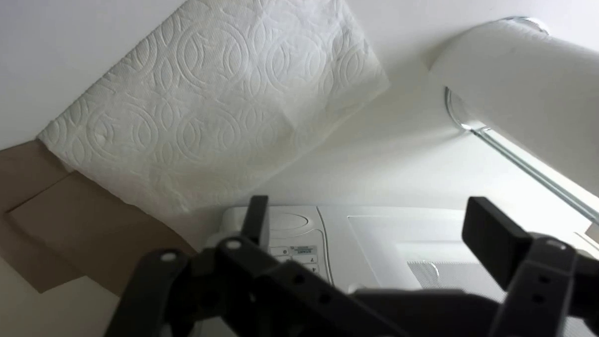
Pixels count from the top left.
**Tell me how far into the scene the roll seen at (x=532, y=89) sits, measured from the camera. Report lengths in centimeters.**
28.7 centimeters from the camera.

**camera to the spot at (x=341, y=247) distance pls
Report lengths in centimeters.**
Estimated at 34.6 centimeters.

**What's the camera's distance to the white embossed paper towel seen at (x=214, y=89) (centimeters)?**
32.6 centimeters.

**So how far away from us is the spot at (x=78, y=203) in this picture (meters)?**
Estimated at 0.350 meters.

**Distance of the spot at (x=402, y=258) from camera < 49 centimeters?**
Yes

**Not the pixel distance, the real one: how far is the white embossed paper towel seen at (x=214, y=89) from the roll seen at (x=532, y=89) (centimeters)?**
About 26.1 centimeters, straight-line.

